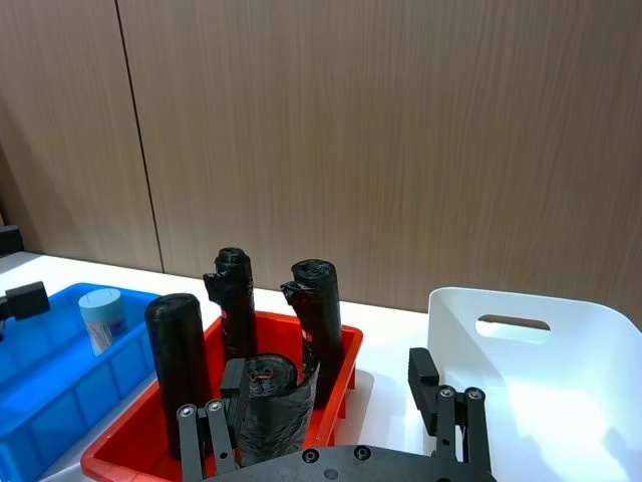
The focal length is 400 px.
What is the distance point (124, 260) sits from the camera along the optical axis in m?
0.790

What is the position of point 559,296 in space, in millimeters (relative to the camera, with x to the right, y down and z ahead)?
(345, 79, 563)

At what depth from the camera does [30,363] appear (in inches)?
19.76

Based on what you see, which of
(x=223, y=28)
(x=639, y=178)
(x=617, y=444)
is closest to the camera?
(x=617, y=444)

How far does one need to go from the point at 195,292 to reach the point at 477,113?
1.742 ft

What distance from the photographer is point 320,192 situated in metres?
0.613

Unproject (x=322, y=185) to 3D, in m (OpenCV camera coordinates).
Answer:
(0.006, -0.086, 0.608)

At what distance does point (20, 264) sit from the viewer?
802 millimetres

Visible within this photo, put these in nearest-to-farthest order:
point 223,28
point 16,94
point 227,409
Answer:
point 227,409 < point 223,28 < point 16,94

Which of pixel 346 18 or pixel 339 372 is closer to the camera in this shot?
pixel 339 372

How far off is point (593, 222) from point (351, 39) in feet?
1.311

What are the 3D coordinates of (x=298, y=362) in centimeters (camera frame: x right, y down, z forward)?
(-2.6, 15.2, 49.7)

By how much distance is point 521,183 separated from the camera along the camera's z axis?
0.524 metres

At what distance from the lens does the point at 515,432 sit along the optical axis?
0.405 meters

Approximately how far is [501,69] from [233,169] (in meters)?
0.409

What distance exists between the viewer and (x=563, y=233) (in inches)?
20.90

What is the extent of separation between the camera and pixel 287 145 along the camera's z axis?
60.2cm

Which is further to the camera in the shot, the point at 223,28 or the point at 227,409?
the point at 223,28

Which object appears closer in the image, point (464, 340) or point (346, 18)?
point (464, 340)

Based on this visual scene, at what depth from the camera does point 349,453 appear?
110 millimetres

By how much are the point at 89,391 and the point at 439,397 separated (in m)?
0.398

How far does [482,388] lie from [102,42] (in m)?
0.749

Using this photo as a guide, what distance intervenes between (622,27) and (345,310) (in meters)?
0.501
